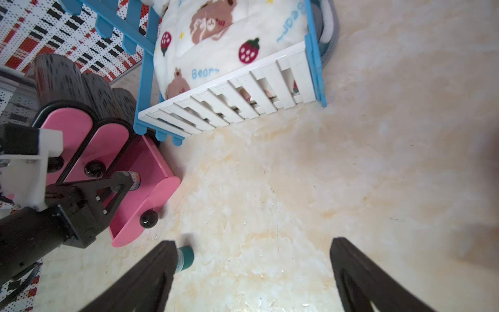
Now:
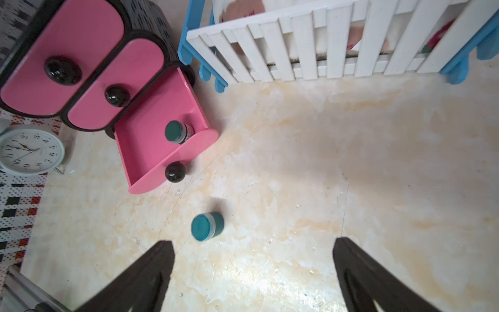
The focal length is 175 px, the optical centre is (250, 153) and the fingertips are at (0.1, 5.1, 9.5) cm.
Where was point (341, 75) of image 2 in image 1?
[258, 115]
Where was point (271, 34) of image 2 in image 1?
[191, 104]
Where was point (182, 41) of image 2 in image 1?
[135, 120]
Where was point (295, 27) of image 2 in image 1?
[204, 97]
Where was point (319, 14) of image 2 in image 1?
[213, 89]
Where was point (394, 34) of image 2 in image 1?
[268, 88]
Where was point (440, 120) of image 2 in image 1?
[324, 133]
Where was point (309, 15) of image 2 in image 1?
[207, 91]
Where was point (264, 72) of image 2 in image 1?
[205, 124]
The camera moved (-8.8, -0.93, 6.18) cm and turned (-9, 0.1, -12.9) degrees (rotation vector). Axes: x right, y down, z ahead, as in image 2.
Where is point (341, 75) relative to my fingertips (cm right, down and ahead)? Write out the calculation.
In image 1: (258, 115)
Lens distortion: small
With the camera's turn undone = (258, 115) rotated by (9, -0.1, 12.9) degrees = (270, 88)
Shift in x = 270 - 341 = -71 px
Pixels from centre = 270 - 250 = 20 px
Depth = (focal length × move right - pixels from centre × move ahead) / shift = (175 × (-8.8) - 20 × 6.18) / (-71) = (-1540 - 123.6) / (-71) = -1663.6 / (-71) = 23.4 cm
Right of the camera ≈ 12.1 cm
Down from the camera ≈ -9.7 cm
From the fingertips = (right, down, depth) - fingertips = (12.1, -9.7, 23.4) - (0.1, 5.1, 9.5) = (12.0, -14.8, 13.9) cm
Between the fingers? no
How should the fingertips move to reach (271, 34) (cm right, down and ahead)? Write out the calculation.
In image 1: (191, 104)
Lens distortion: small
With the camera's turn undone = (191, 104) rotated by (9, -0.1, 12.9) degrees = (203, 60)
Shift in x = 203 - 271 = -68 px
Pixels from centre = 203 - 250 = -47 px
Depth = (focal length × move right - pixels from centre × move ahead) / shift = (175 × (-8.8) - (-47) × 6.18) / (-68) = (-1540 - (-290.46)) / (-68) = -1249.54 / (-68) = 18.4 cm
Right of the camera ≈ 2.2 cm
Down from the camera ≈ -11.7 cm
From the fingertips = (right, down, depth) - fingertips = (2.2, -11.7, 18.4) - (0.1, 5.1, 9.5) = (2.1, -16.8, 8.9) cm
Between the fingers? no
